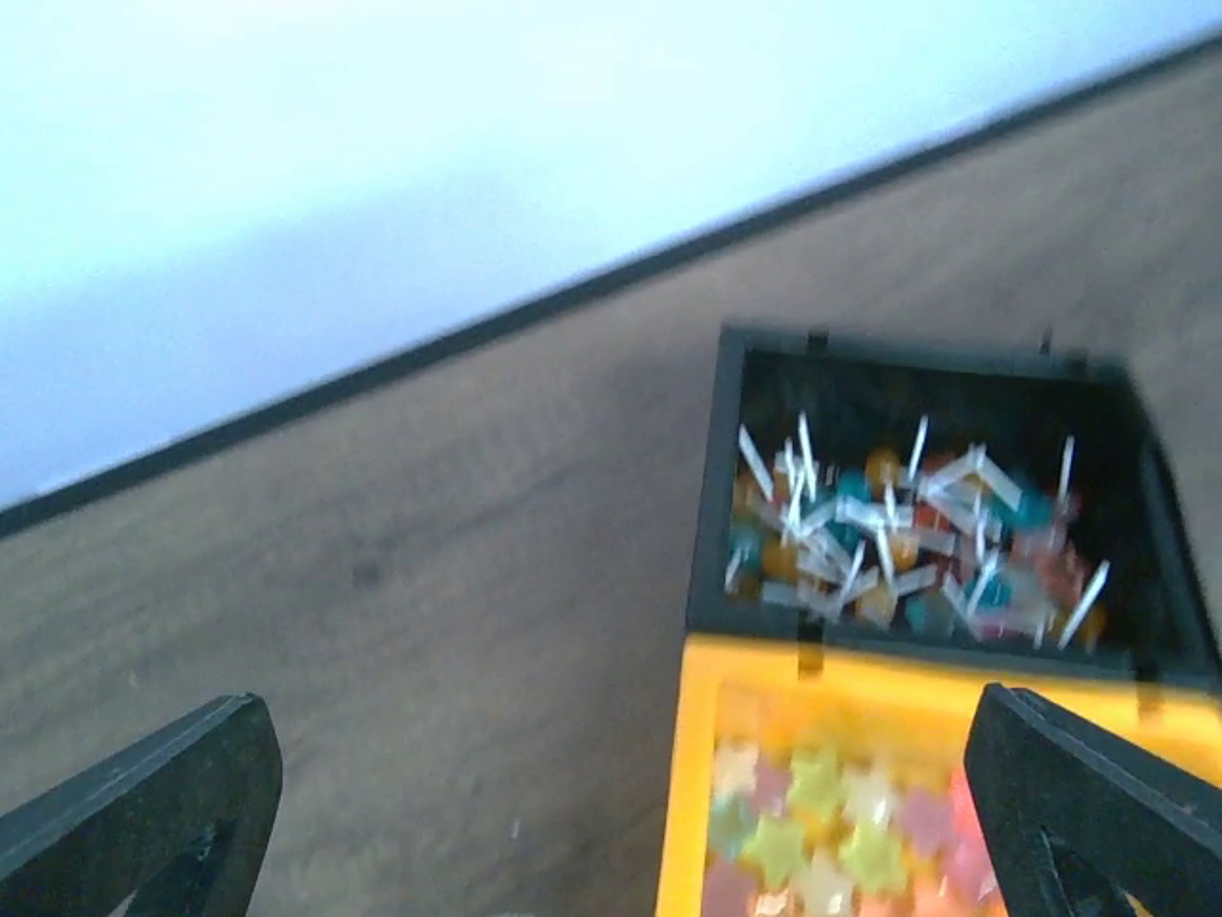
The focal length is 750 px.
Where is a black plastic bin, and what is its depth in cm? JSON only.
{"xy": [863, 392], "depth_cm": 28.4}
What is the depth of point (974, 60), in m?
0.442
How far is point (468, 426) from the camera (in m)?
0.353
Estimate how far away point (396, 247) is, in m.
0.351
